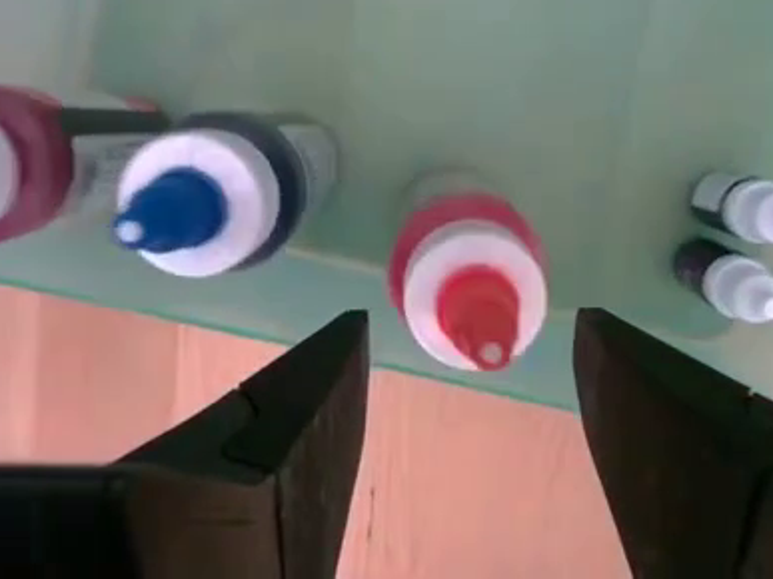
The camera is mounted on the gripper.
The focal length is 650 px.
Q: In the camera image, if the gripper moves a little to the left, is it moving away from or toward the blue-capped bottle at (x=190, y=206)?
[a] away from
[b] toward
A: b
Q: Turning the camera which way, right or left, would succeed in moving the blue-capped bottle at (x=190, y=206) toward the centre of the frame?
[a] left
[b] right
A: a
